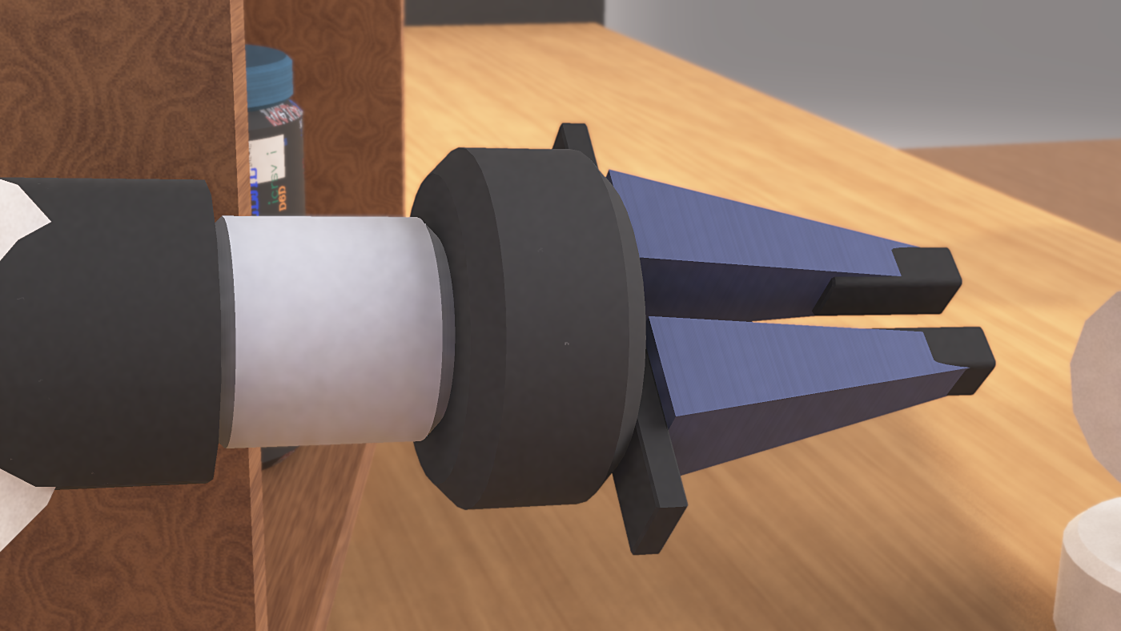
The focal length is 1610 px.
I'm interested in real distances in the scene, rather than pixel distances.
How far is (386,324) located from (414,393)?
14 millimetres

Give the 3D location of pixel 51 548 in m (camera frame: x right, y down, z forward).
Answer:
(-0.116, 0.053, 0.368)

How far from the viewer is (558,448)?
28.0 cm

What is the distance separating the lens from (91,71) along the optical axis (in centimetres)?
33.5

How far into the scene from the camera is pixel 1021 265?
0.924 meters

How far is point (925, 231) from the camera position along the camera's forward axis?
99.4 cm

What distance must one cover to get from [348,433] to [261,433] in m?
0.015

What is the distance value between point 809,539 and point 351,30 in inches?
12.30

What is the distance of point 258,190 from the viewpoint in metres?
0.547

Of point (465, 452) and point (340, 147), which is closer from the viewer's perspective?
point (465, 452)

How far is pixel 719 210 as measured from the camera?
32.2cm

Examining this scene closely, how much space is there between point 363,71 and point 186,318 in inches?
18.85

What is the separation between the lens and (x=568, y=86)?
1477mm

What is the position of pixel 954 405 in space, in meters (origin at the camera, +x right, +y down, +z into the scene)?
(0.172, 0.039, 0.704)

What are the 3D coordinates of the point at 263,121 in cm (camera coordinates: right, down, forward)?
(-10.0, -6.6, 54.4)

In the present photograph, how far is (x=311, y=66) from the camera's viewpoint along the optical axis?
0.725 m

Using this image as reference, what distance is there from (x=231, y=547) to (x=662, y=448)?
128 millimetres

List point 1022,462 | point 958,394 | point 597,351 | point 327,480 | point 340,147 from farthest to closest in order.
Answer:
1. point 340,147
2. point 1022,462
3. point 327,480
4. point 958,394
5. point 597,351

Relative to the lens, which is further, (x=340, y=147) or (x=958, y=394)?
(x=340, y=147)

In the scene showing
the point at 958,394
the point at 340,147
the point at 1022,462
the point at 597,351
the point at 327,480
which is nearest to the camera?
the point at 597,351

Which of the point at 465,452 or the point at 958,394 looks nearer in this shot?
the point at 465,452

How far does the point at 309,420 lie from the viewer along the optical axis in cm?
27.9
